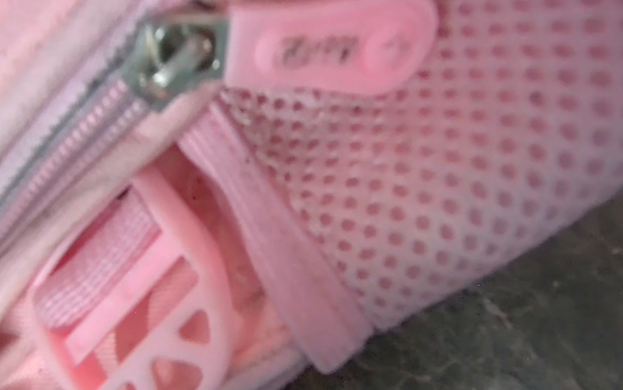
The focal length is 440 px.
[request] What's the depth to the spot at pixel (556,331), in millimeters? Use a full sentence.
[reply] Relative to the camera, the spot at pixel (556,331) sits at a depth of 113 mm.
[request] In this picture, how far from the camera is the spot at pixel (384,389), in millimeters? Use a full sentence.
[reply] The spot at pixel (384,389) has a depth from the camera of 109 mm.
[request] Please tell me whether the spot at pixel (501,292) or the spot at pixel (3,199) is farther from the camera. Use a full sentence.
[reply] Of the spot at pixel (501,292) and the spot at pixel (3,199), the one sitting further away is the spot at pixel (501,292).
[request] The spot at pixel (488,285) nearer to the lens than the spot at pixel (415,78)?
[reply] No
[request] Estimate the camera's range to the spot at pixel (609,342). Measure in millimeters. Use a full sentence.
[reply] Measured from the camera, the spot at pixel (609,342) is 114 mm away.
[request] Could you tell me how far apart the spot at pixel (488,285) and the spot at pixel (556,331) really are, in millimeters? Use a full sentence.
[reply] The straight-line distance between the spot at pixel (488,285) and the spot at pixel (556,331) is 18 mm.
